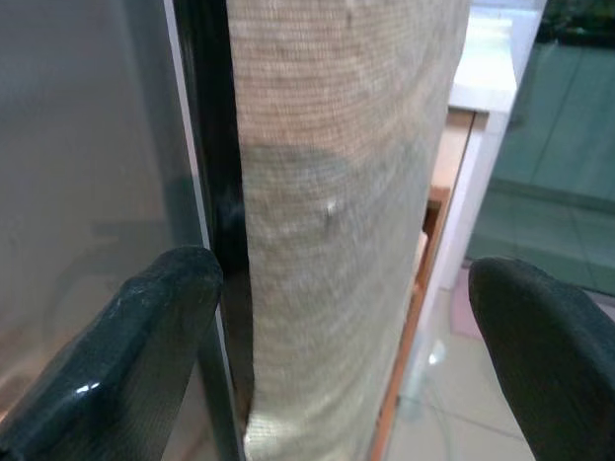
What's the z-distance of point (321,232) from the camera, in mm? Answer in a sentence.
From where the picture was taken, point (321,232) is about 99 millimeters away.
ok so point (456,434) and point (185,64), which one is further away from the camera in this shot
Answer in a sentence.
Of point (456,434) and point (185,64), the camera is farther from point (456,434).
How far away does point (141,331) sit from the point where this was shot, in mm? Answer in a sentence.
The distance from the camera to point (141,331) comes out to 63 millimeters.
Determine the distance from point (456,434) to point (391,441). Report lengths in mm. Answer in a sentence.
Point (456,434) and point (391,441) are 153 millimeters apart.
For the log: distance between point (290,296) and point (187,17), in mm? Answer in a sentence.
The real-world distance between point (290,296) and point (187,17) is approximately 68 millimeters.
